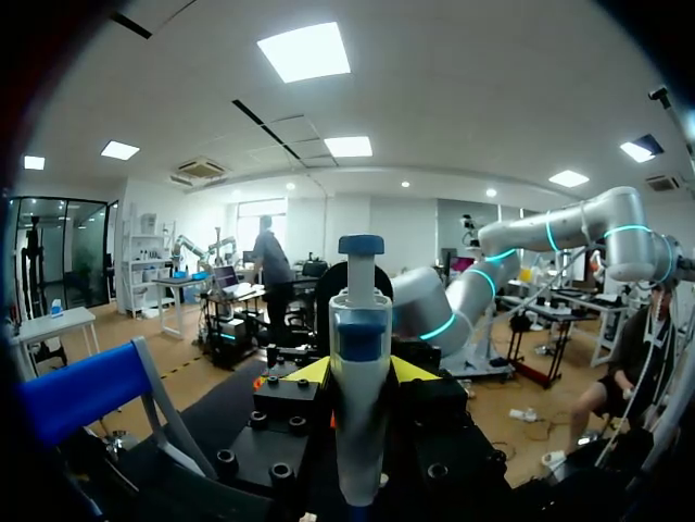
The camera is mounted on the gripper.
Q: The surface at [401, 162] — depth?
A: 3427 mm
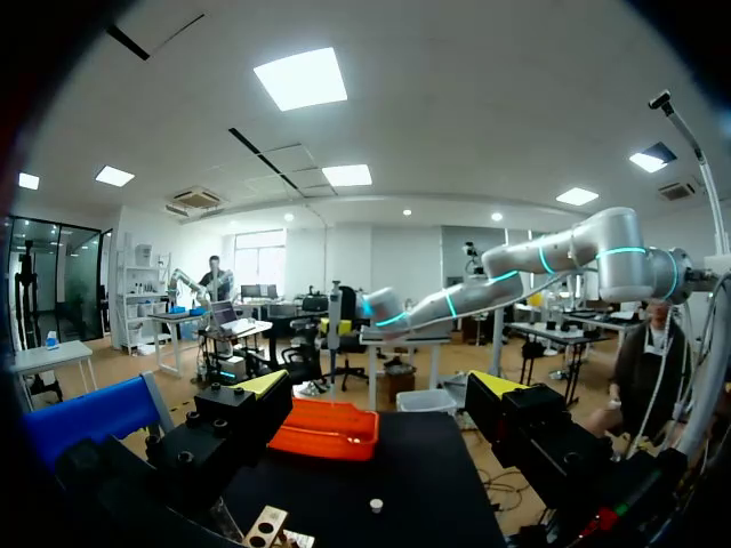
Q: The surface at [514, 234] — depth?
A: 5300 mm
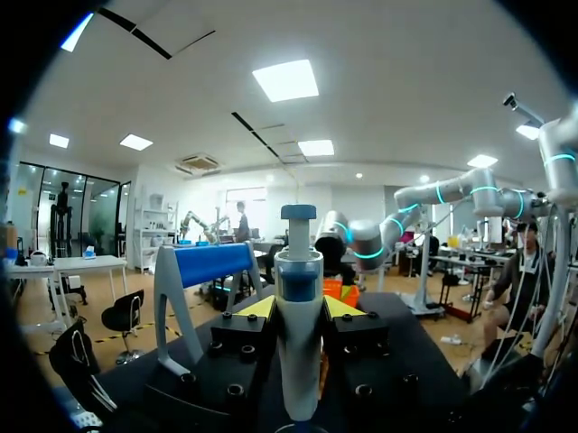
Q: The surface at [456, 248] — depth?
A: 3420 mm
